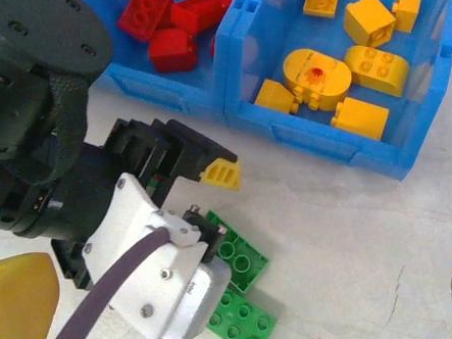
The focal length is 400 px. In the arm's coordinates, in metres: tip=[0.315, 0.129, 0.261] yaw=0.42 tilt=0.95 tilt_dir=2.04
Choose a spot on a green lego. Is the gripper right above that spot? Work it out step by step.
Green lego: pixel (237, 320)
Spot straight below the gripper: (276, 316)
Gap right in the image: about -0.029 m
Gap up in the image: about -0.003 m
Image right, in the arm's axes = (cos(yaw), sin(yaw)) = (cos(0.42), sin(0.42)) = (0.913, 0.408)
Image up, in the arm's axes = (-sin(yaw), cos(yaw)) = (-0.408, 0.913)
Move = gap right * image right + gap up * image up = -0.029 * (0.913, 0.408) + (-0.003) * (-0.408, 0.913) = (-0.025, -0.015) m
Goal = tip + move = (0.315, 0.129) + (-0.025, -0.015) = (0.290, 0.114) m
Distance to move = sqrt((-0.025)^2 + (-0.015)^2) = 0.029 m
Lined up (within 0.02 m)? 0.029 >= 0.02, so no
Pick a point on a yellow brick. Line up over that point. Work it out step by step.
Yellow brick: pixel (378, 69)
Spot straight below the gripper: (276, 316)
Gap right in the image: about 0.102 m
Gap up in the image: about 0.204 m
Image right, in the arm's axes = (cos(yaw), sin(yaw)) = (cos(0.42), sin(0.42)) = (0.913, 0.408)
Image up, in the arm's axes = (-sin(yaw), cos(yaw)) = (-0.408, 0.913)
Move = gap right * image right + gap up * image up = 0.102 * (0.913, 0.408) + 0.204 * (-0.408, 0.913) = (0.010, 0.228) m
Goal = tip + move = (0.315, 0.129) + (0.010, 0.228) = (0.325, 0.357) m
Distance to move = sqrt(0.010^2 + 0.228^2) = 0.228 m
Lined up to begin with (within 0.02 m)? 0.228 >= 0.02, so no
